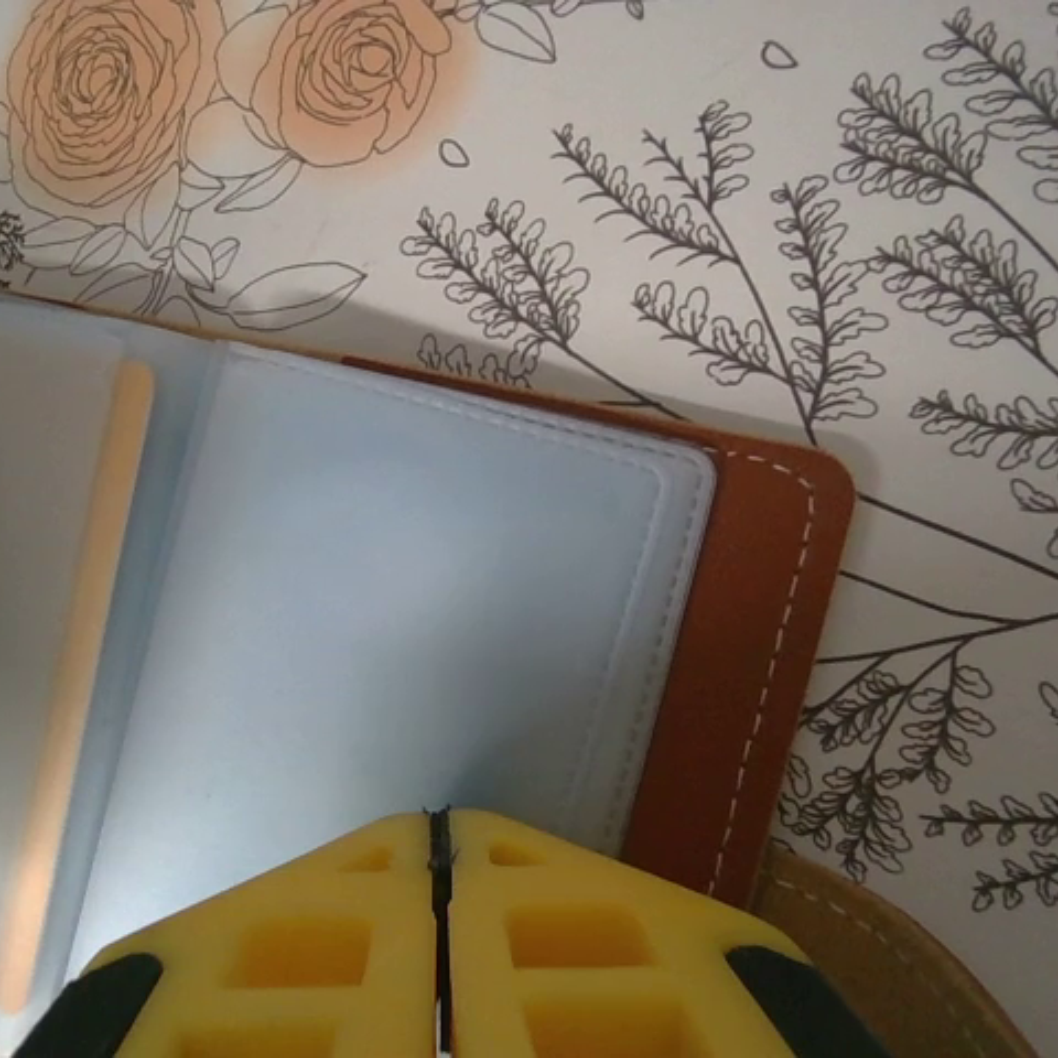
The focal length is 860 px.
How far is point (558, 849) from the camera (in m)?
0.079
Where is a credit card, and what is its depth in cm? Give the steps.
Pixel: (82, 664)
Edge pixels: (2, 1017), (138, 365)
Size in the image = √((138 − 2)² + (1017 − 365)²) = 666 px
Real size ≈ 8.6 cm
Depth = focal length × real size ÷ size in the image = 860 × 8.6 ÷ 666 = 11.1 cm
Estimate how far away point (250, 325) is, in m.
0.116
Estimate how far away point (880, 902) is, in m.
0.085
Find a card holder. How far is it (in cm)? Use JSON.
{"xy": [446, 598], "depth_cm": 9.4}
